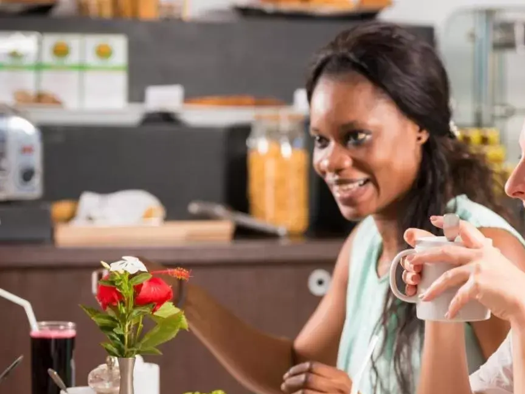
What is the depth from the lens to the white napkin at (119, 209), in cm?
546.2
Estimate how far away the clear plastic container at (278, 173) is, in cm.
570.4
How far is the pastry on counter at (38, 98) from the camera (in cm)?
554.2
